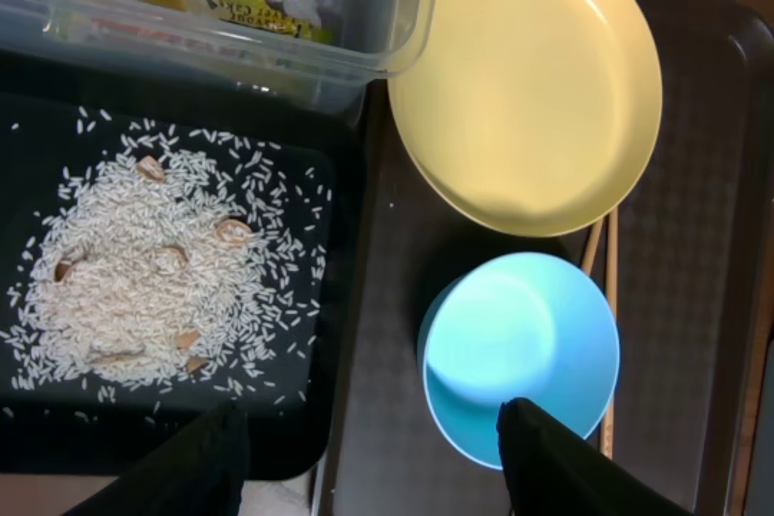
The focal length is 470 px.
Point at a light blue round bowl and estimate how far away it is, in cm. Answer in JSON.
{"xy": [518, 338], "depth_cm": 30.2}
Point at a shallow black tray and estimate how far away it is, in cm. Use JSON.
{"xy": [2, 88], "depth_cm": 23.0}
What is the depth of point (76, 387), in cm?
24.5
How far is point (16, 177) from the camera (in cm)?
23.7
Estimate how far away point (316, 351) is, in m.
0.274
